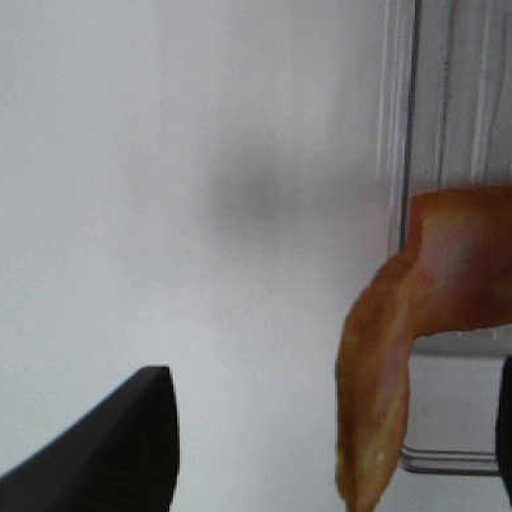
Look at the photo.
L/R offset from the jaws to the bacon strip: 42 mm right.
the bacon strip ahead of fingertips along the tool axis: 69 mm.
